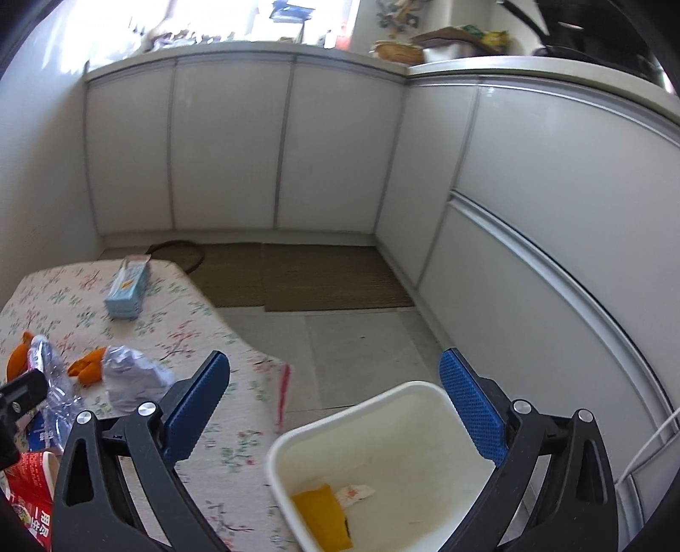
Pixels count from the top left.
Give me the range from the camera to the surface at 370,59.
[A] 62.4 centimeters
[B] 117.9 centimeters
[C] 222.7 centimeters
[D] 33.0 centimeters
A

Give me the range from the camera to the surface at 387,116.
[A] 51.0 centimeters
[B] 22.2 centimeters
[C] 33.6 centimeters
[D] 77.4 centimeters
D

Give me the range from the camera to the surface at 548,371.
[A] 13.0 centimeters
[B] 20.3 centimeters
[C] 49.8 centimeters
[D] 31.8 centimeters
D

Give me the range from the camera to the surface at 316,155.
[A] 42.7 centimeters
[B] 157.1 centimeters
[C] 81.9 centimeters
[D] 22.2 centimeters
C

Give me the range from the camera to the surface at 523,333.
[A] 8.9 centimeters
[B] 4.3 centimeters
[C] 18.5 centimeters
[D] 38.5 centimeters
D

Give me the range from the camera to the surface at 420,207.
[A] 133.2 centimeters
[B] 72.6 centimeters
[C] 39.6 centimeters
B

